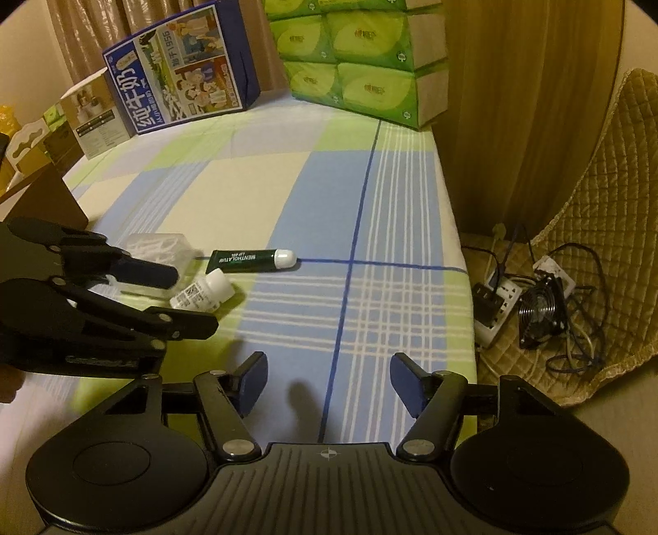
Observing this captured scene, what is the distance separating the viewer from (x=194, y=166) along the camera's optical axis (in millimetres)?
386

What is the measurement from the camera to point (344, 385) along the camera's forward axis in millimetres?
189

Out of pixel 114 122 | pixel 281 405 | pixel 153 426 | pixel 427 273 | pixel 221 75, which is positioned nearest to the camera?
pixel 153 426

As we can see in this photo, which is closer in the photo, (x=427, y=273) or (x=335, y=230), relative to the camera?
(x=427, y=273)

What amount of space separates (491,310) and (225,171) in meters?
0.49

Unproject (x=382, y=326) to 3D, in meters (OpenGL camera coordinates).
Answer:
(0.037, -0.029, -0.211)

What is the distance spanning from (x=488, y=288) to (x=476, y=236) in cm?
24.1

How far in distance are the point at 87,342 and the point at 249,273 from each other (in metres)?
0.17

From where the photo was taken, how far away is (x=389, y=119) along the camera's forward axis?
1.236 ft

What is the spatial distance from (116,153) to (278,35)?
1.364 ft

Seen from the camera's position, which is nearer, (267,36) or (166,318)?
(166,318)

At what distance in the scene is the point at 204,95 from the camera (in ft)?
1.51

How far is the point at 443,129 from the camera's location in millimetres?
577

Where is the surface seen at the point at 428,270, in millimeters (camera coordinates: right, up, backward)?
(78, 11, -234)

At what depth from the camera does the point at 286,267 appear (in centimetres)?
24.9

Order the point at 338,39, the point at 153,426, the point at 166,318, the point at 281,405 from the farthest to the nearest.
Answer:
the point at 338,39, the point at 281,405, the point at 166,318, the point at 153,426

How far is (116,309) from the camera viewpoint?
0.404ft

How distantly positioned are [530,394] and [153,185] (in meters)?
0.47

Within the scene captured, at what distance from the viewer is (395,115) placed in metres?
0.36

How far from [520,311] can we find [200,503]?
2.038 ft

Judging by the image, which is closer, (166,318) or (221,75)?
(166,318)

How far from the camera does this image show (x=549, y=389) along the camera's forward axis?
0.45m

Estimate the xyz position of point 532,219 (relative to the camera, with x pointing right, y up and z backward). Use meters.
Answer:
(0.561, 0.180, -0.701)
